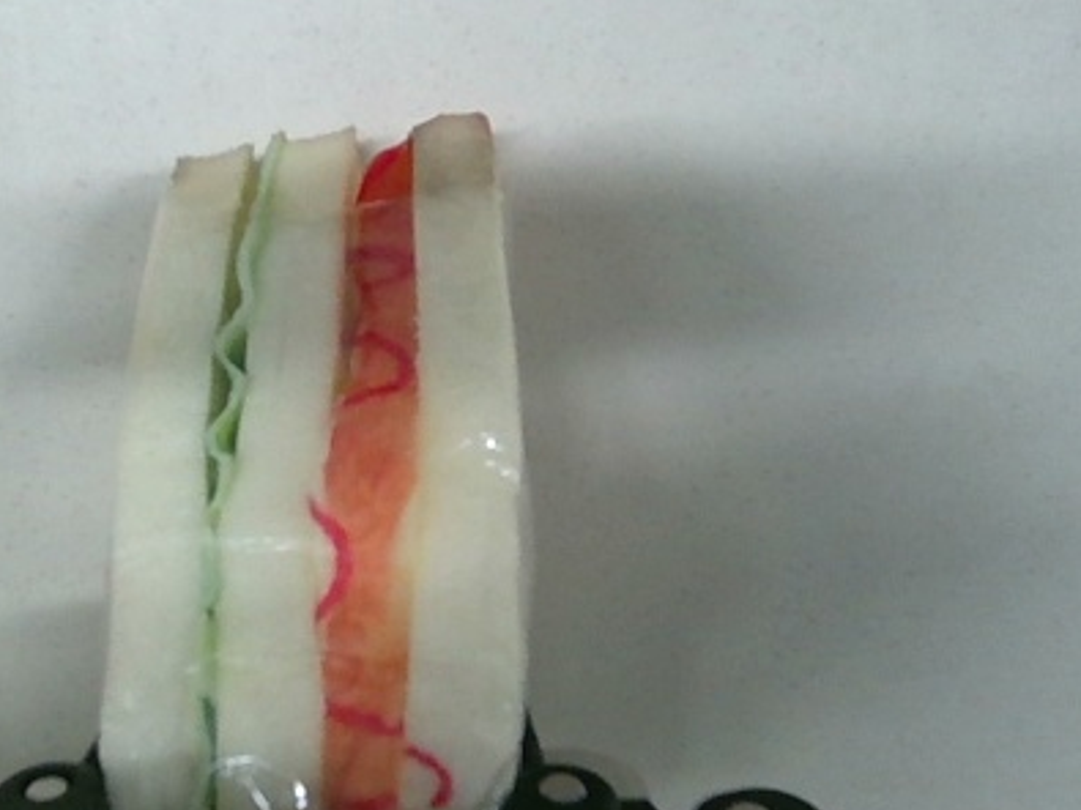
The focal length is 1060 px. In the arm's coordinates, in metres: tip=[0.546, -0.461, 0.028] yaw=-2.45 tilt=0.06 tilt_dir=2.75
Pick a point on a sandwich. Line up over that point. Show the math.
Sandwich: pixel (310, 589)
Going straight down, the gripper lands at: (336, 696)
Gap right in the picture ≈ -0.001 m
Gap up in the picture ≈ 0.035 m
Picture right, in the arm's axes = (cos(yaw), sin(yaw)) = (cos(-2.45), sin(-2.45)) = (-0.770, -0.638)
Picture up, in the arm's axes = (-sin(yaw), cos(yaw)) = (0.638, -0.770)
Move = gap right × picture right + gap up × picture up = -0.001 × (-0.770, -0.638) + 0.035 × (0.638, -0.770) = (0.023, -0.026) m
New position = tip + move = (0.546, -0.461) + (0.023, -0.026) = (0.569, -0.487) m
Length of the move = √(0.023² + (-0.026)²) = 0.035 m
Already lined up (within 0.02 m)? 0.035 ≥ 0.02, so no
